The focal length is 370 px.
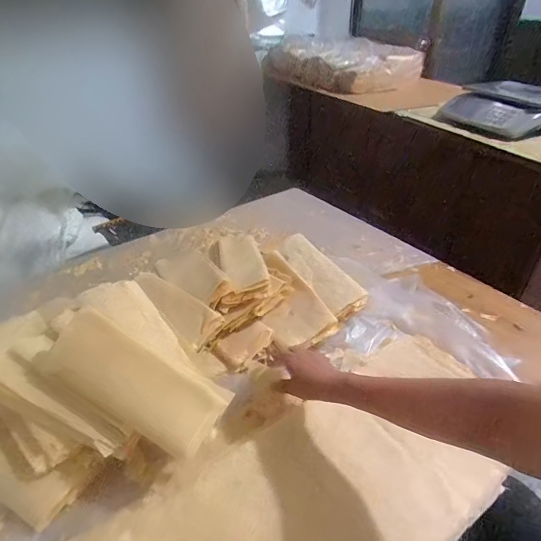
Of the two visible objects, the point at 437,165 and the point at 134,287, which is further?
the point at 437,165

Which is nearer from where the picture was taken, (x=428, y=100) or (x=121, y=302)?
(x=121, y=302)

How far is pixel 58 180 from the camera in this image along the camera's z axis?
1852 mm

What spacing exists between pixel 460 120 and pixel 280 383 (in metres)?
1.21

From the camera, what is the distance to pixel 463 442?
1.379 ft

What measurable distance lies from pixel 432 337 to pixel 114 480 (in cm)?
63.7

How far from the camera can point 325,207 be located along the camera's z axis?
1.31 metres

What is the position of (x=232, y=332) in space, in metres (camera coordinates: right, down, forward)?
(-0.078, 0.128, 0.763)

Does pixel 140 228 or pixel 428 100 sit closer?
pixel 140 228

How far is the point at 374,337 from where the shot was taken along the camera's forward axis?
775 mm

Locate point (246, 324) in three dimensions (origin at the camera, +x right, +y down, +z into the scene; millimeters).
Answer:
(-49, 112, 768)

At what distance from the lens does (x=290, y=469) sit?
0.55 metres

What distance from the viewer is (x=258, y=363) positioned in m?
0.71

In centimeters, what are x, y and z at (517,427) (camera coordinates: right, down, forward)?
(26.8, 17.1, 38.6)

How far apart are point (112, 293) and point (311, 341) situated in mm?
384

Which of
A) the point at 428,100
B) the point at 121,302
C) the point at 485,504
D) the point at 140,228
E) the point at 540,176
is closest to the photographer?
the point at 485,504

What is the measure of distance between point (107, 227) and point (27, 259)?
1.686ft

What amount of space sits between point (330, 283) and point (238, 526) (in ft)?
1.64

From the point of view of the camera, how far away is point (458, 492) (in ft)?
1.69

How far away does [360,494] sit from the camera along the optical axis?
53.2 centimetres

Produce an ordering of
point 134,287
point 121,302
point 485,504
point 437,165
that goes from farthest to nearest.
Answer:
1. point 437,165
2. point 134,287
3. point 121,302
4. point 485,504

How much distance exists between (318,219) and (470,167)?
0.62 m

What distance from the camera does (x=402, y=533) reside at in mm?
489
